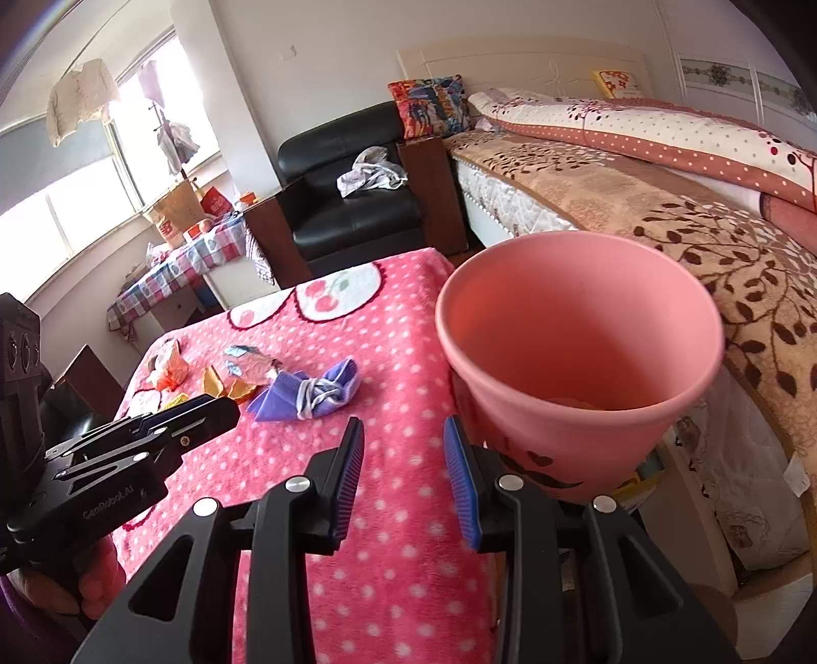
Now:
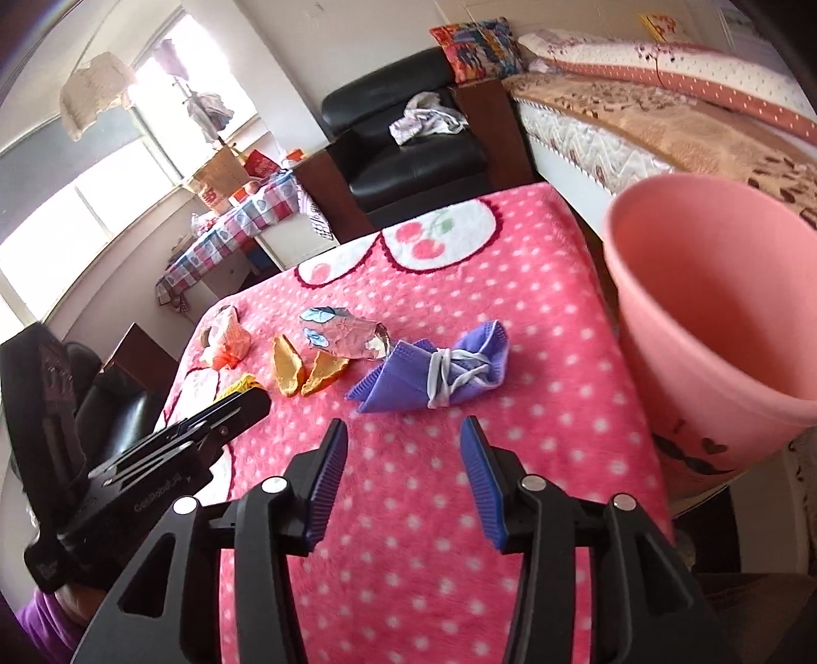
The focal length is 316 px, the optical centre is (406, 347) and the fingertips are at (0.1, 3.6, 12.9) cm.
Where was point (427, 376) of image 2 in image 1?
[297, 395]
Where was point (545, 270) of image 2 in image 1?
[401, 322]
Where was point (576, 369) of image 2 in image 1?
[401, 393]
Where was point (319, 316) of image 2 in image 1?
[236, 351]
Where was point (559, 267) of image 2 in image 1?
[412, 319]
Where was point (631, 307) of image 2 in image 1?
[448, 349]
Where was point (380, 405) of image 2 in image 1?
[267, 416]
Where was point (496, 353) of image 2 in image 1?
[347, 381]
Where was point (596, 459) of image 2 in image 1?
[401, 454]
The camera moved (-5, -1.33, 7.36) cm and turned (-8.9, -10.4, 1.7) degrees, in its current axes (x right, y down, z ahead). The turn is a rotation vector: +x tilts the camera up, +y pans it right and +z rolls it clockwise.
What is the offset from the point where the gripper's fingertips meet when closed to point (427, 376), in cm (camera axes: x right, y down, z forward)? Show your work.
In image 1: (297, 395)
Lens distortion: too large to triangulate
Estimated depth ≈ 16.6 cm
Right of the camera = (x - centre x) * depth / focal length = (427 - 406) * 16.6 / 316 = 1.1 cm
Down from the camera = (y - centre y) * depth / focal length = (376 - 347) * 16.6 / 316 = 1.5 cm
From the fingertips = (right, down, depth) - fingertips = (1.1, 1.5, 16.6) - (0.1, 3.6, 12.9) = (1.0, -2.1, 3.7) cm
Between the fingers? no
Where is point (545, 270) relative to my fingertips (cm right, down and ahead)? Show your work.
In image 1: (401, 322)
Lens distortion: too large to triangulate
Estimated depth ≈ 19.6 cm
Right of the camera ≈ 9.5 cm
Down from the camera ≈ -5.2 cm
From the fingertips = (right, down, depth) - fingertips = (9.5, -5.2, 19.6) - (0.1, 3.6, 12.9) = (9.4, -8.8, 6.7) cm
Between the fingers? no
